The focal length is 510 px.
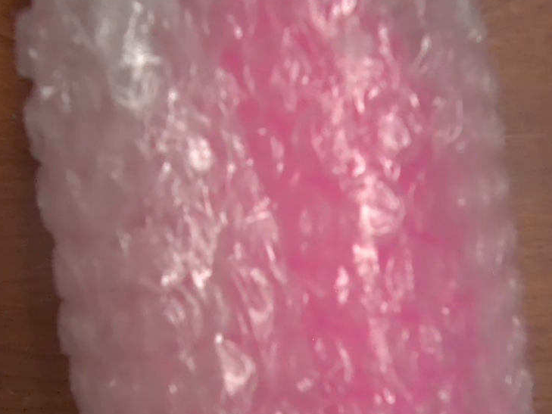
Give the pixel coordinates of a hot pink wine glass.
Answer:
(326, 248)

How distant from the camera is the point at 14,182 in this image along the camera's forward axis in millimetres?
161

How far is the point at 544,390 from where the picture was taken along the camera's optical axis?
0.154 meters

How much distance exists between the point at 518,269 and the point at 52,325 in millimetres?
145

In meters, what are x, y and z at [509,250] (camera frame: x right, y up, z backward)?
(0.072, -0.013, -0.153)

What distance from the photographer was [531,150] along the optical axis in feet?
0.514

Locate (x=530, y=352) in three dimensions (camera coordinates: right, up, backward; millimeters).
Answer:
(81, -43, -154)

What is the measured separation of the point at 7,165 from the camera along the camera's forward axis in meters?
0.161

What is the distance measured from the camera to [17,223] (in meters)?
0.160

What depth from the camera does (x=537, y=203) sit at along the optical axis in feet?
0.513

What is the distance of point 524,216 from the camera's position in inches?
6.14

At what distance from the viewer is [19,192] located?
6.31 inches
